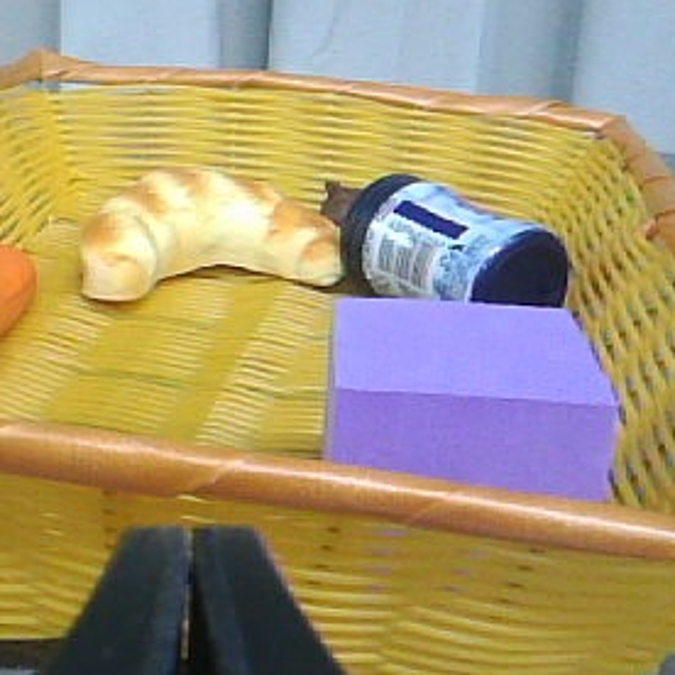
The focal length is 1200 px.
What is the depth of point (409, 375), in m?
0.27
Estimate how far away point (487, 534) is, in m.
0.21
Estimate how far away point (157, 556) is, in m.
0.10
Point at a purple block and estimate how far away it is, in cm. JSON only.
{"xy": [448, 387], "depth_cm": 26.5}
